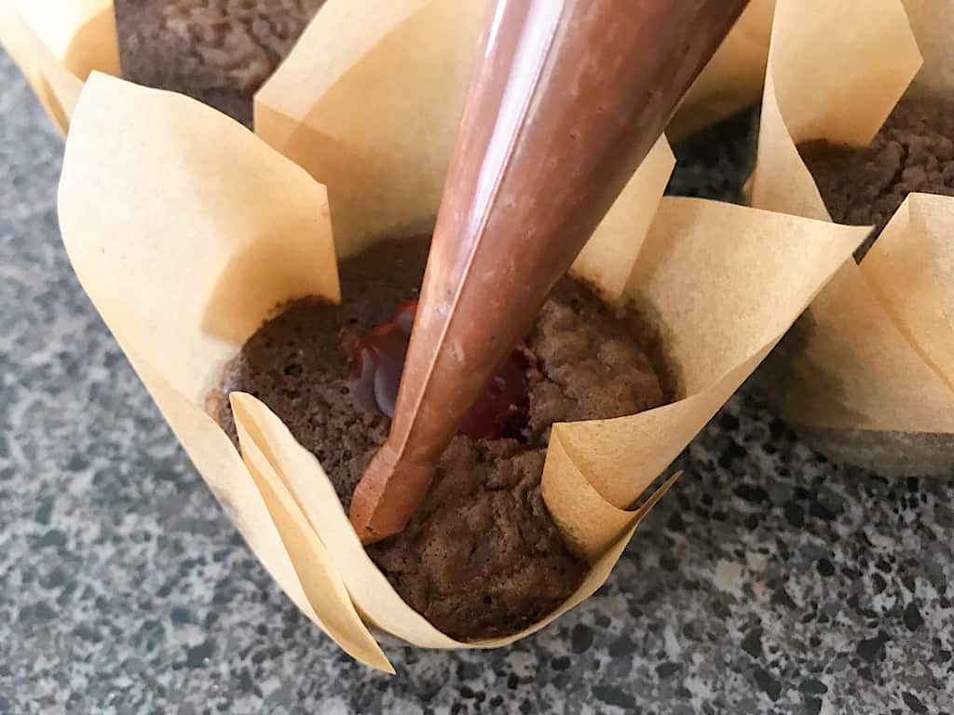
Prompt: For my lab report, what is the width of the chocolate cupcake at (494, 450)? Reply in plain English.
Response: It's about 58 mm across.

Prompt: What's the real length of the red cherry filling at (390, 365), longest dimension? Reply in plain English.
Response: 29 mm, roughly.

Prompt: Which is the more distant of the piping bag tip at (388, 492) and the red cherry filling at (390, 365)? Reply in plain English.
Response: The red cherry filling lies farther out.

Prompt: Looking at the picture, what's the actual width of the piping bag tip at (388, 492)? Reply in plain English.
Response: My estimate is 8 mm.

